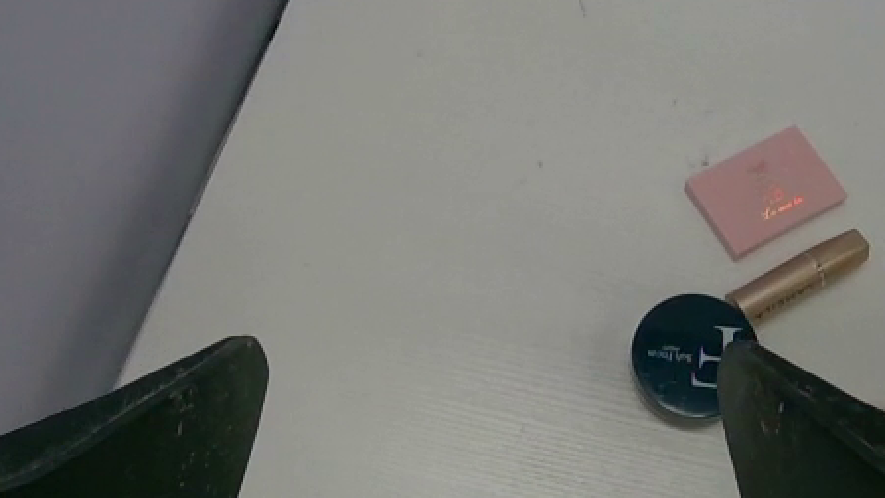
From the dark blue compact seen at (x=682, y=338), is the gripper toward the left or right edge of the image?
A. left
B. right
A
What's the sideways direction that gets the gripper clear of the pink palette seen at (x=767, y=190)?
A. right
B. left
B
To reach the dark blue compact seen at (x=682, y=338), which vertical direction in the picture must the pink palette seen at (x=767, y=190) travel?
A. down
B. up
A
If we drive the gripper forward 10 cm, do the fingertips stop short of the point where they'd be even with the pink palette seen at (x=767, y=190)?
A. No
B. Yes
B
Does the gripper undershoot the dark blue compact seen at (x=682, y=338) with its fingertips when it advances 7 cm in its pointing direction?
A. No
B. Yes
B
